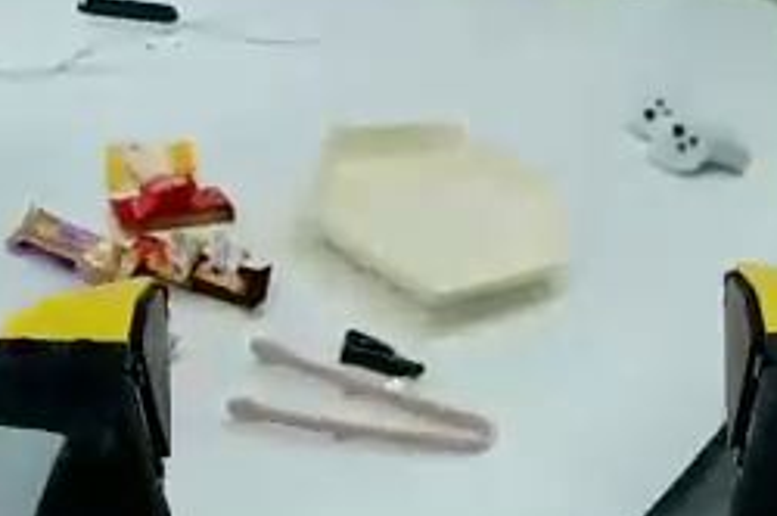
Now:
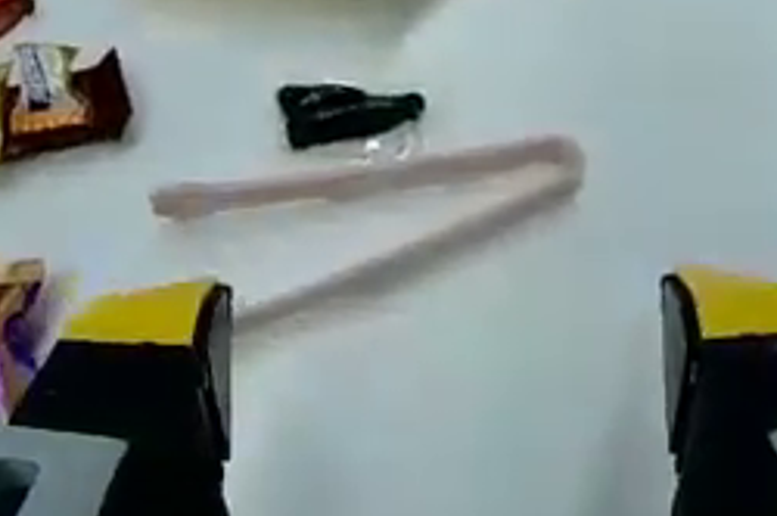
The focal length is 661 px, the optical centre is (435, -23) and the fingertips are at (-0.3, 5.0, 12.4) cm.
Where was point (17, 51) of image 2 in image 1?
[215, 237]
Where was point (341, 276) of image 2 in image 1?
[326, 420]
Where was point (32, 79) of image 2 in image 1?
[218, 256]
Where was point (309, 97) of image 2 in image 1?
[361, 340]
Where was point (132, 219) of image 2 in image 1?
[239, 349]
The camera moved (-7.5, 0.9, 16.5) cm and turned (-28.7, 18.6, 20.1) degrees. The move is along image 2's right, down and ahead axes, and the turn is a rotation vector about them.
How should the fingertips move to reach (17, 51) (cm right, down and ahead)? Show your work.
Same point in image 1: (215, 237)
Lens distortion: too large to triangulate
Estimated depth ~ 20.5 cm
Right of the camera ~ -15.3 cm
Down from the camera ~ 2.7 cm
Offset = (right, down, depth) - fingertips = (-15.3, 2.7, 20.5) - (-0.3, 5.0, 12.4) = (-15.0, -2.3, 8.1) cm
Would closing now pinch that exact spot? no
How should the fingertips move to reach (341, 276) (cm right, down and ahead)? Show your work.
Same point in image 1: (326, 420)
Lens distortion: too large to triangulate
Estimated depth ~ 18.7 cm
Right of the camera ~ -2.9 cm
Down from the camera ~ 9.2 cm
Offset = (right, down, depth) - fingertips = (-2.9, 9.2, 18.7) - (-0.3, 5.0, 12.4) = (-2.6, 4.2, 6.3) cm
Would closing now pinch that exact spot? no
